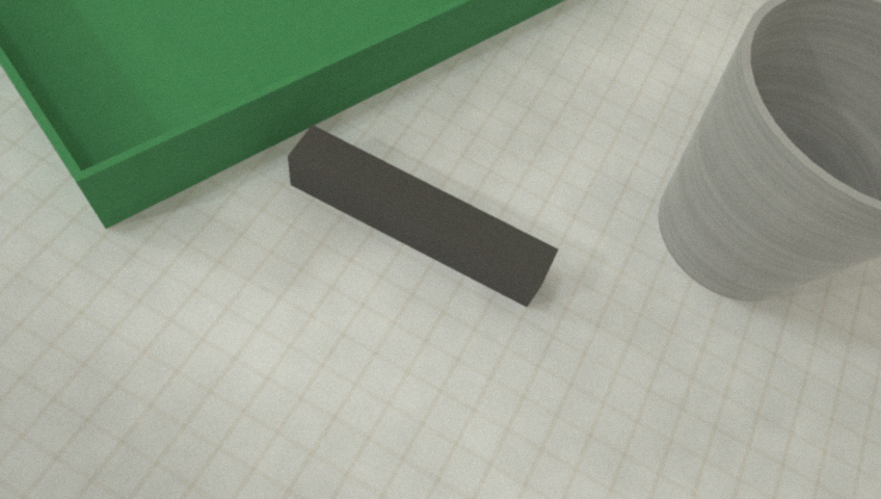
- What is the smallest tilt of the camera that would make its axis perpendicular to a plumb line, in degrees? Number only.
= 61
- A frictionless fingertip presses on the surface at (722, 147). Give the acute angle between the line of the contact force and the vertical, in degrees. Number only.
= 81
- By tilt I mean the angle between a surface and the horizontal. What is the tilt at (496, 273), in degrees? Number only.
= 90
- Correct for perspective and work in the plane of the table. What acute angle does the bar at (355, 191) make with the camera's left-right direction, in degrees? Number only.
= 27
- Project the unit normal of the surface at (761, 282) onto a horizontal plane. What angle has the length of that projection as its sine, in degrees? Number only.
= 81
